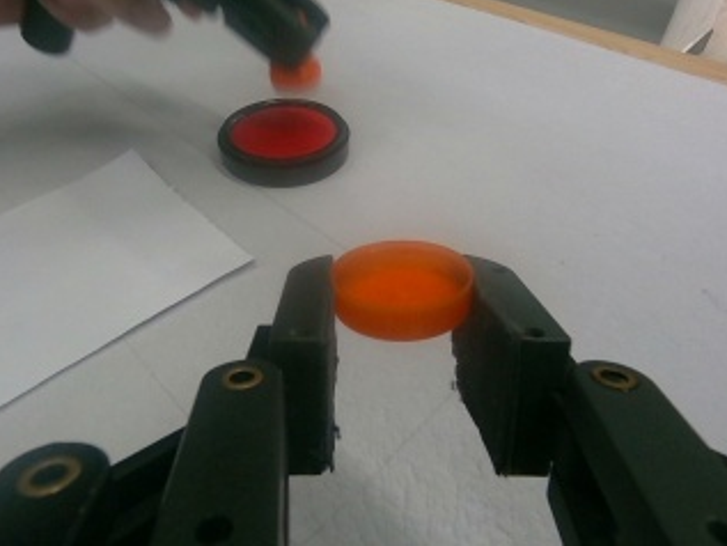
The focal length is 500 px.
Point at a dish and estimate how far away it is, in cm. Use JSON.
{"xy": [283, 141], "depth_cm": 25.6}
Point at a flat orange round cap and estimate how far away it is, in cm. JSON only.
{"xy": [402, 290], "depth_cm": 10.4}
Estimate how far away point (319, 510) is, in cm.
13.8
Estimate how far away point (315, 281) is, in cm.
9.6
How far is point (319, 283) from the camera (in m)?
0.095
